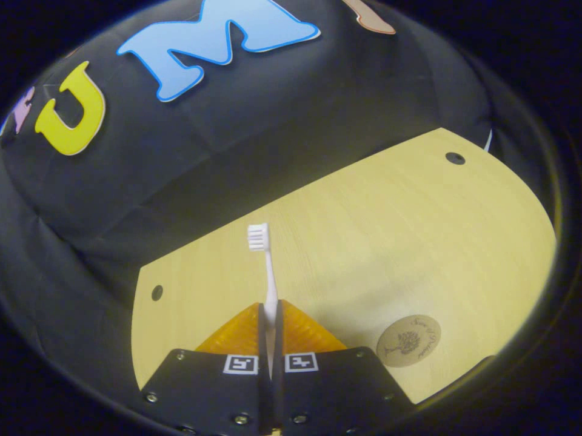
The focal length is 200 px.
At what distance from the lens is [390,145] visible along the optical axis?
0.477m

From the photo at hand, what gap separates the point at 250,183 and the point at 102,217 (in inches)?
18.96

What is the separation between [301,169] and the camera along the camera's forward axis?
0.479m

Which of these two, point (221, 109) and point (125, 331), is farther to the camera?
point (125, 331)

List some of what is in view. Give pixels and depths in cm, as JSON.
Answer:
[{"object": "toothbrush", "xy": [272, 292], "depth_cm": 14.4}, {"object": "coaster", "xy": [408, 341], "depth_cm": 18.1}]

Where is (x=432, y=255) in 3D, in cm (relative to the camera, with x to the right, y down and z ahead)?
(22.6, 5.7, 25.3)

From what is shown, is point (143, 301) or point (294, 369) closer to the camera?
point (294, 369)

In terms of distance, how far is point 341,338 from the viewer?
223 mm

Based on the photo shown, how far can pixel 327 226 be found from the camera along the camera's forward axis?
0.379 meters

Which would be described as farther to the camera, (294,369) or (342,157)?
(342,157)

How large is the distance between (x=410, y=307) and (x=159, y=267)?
597mm

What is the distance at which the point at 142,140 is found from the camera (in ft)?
1.041

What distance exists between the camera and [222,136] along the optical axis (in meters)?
0.371

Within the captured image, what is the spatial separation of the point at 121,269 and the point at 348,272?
80.1cm

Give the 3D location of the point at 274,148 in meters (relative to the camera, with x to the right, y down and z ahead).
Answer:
(-0.031, -0.176, 0.422)

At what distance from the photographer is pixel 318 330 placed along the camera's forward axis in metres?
0.099

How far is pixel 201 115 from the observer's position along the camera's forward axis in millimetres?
323

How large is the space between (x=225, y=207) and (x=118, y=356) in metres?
0.684
